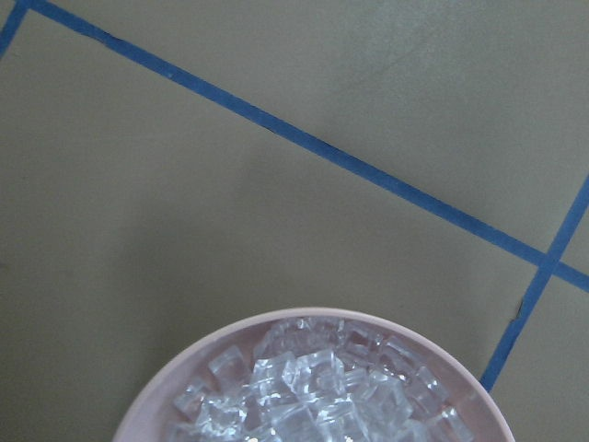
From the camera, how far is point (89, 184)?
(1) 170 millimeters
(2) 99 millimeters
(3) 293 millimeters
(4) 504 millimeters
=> (3) 293 millimeters
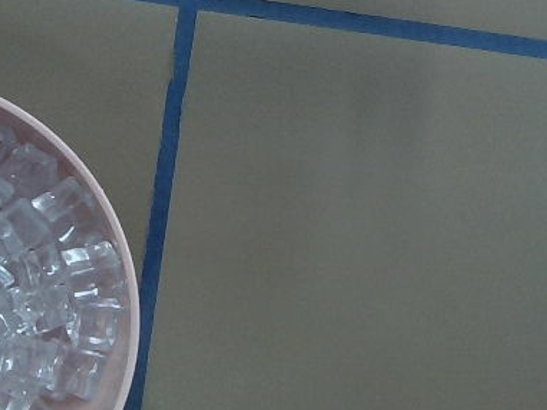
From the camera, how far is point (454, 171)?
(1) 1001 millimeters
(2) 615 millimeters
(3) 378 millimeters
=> (3) 378 millimeters
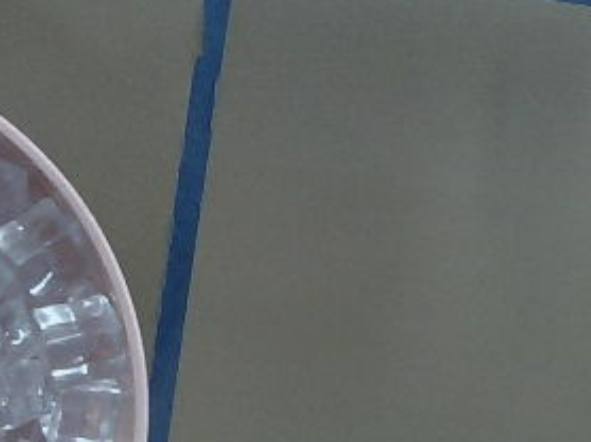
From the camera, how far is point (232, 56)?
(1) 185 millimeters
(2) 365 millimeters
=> (2) 365 millimeters
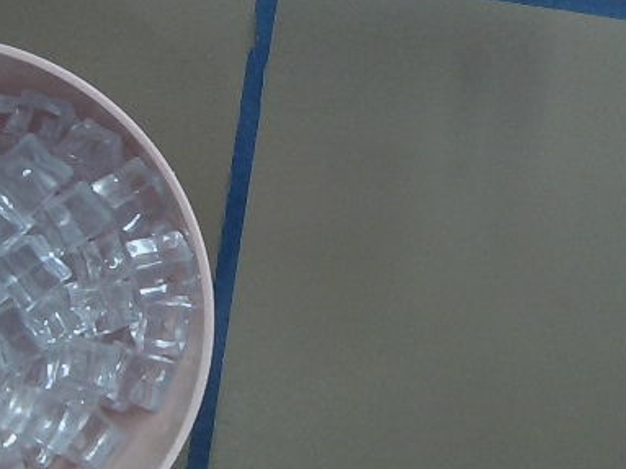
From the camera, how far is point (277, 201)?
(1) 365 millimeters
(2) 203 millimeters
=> (1) 365 millimeters
